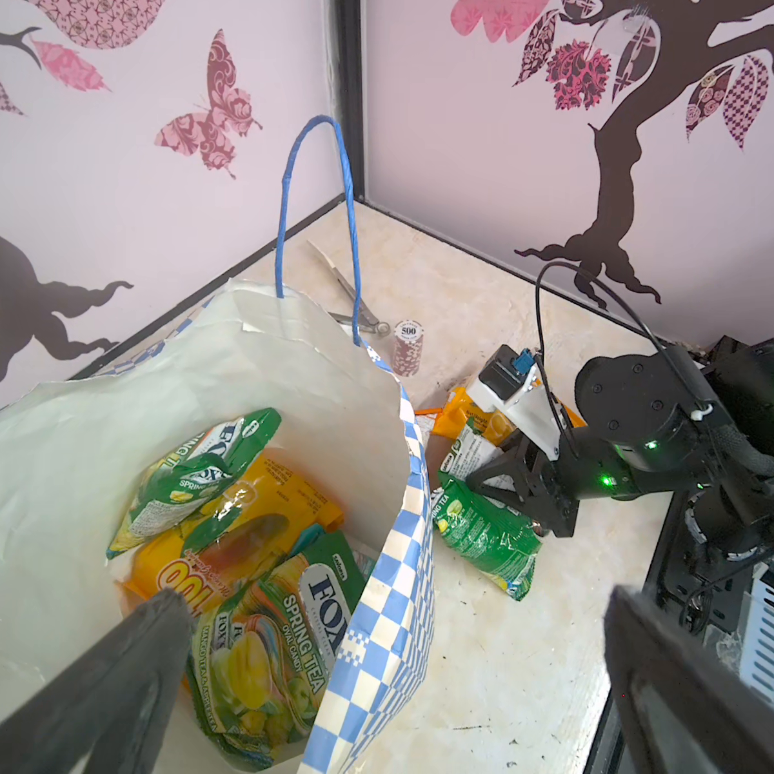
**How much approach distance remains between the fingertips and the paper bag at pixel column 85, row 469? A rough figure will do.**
about 20 centimetres

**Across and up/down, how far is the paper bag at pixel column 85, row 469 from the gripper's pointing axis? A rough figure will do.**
left 23 centimetres / down 13 centimetres

